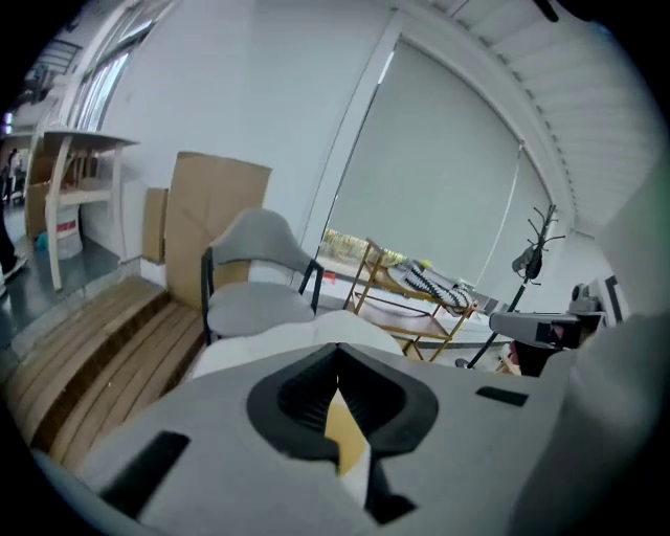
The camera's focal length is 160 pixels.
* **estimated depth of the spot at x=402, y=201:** 1020 millimeters
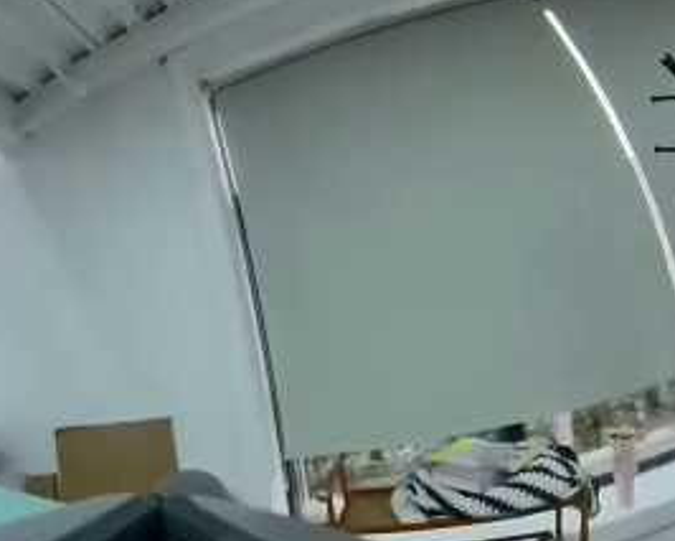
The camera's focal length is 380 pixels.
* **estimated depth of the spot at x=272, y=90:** 1750 millimeters
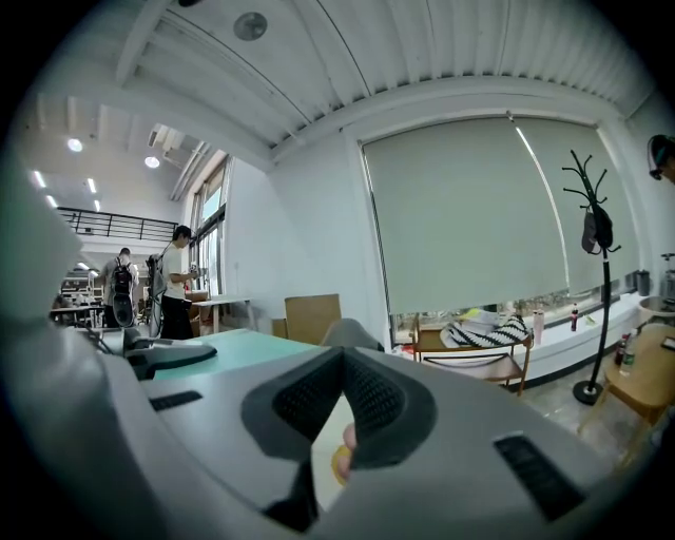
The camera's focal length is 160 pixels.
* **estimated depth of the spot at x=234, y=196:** 2180 millimeters
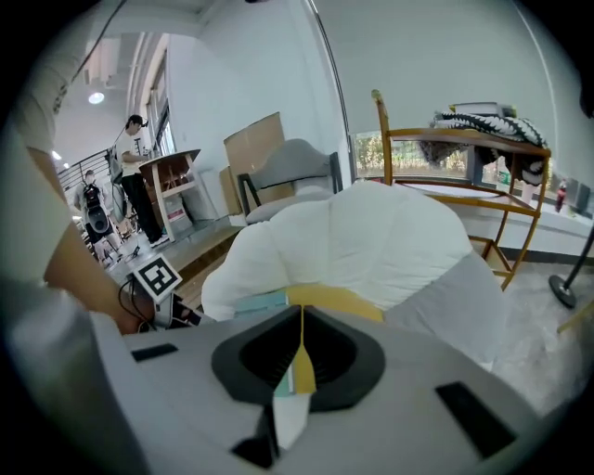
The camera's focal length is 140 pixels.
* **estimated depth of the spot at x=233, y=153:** 1024 millimeters
